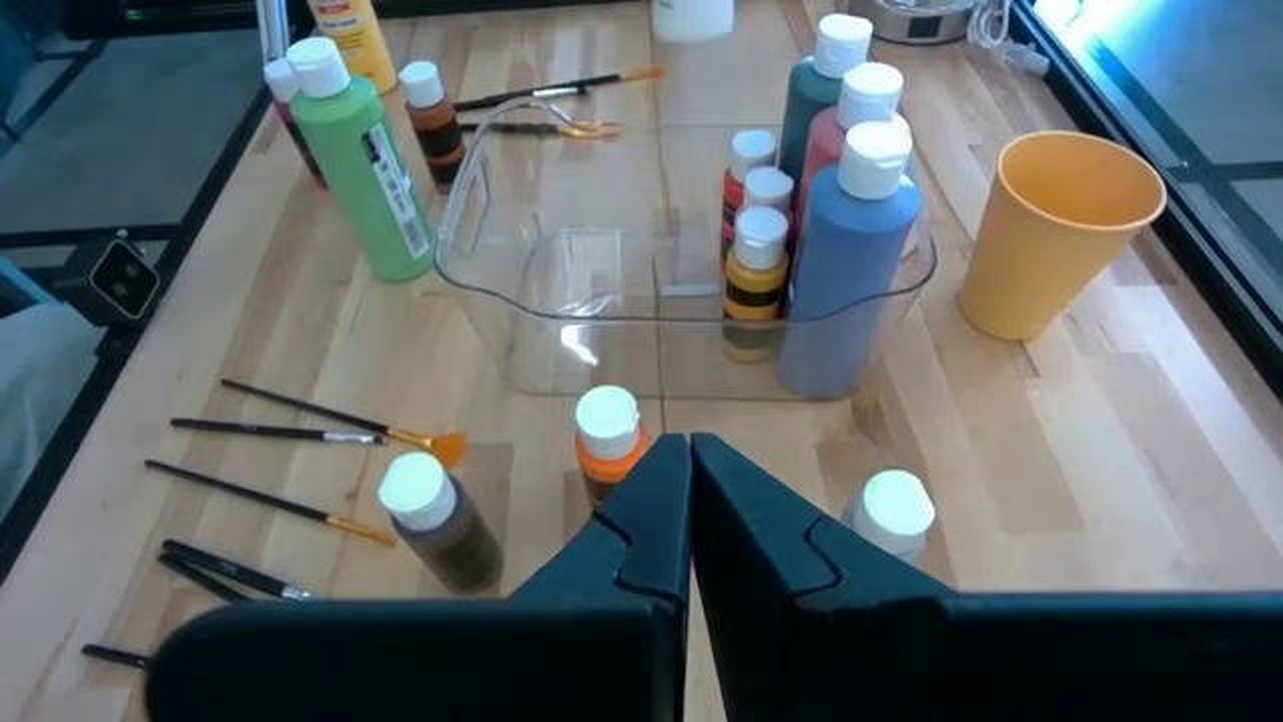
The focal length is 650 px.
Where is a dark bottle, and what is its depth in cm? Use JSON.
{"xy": [438, 522], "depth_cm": 26.7}
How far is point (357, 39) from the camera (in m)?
0.584
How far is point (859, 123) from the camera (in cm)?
30.3
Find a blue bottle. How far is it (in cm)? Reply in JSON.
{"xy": [867, 199], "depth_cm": 27.9}
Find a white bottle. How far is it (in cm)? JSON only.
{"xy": [889, 514], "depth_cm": 24.4}
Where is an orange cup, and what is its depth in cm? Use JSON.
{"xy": [1079, 191], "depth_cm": 37.4}
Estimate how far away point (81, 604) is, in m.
0.340
